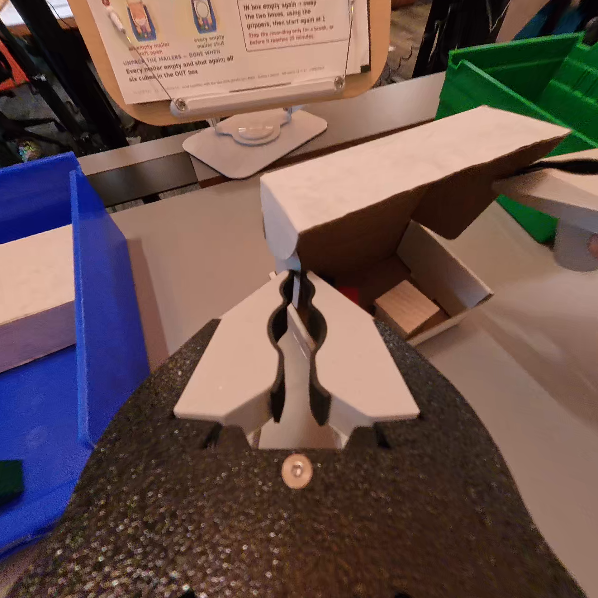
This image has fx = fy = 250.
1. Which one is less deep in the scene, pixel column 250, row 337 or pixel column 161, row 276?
pixel column 250, row 337
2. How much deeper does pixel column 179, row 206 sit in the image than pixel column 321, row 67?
5.2cm
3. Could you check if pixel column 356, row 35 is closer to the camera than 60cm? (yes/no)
yes
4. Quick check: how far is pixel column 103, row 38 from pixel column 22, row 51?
131.1cm
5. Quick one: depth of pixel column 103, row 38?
25.8cm
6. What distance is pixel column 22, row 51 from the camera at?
96.6cm
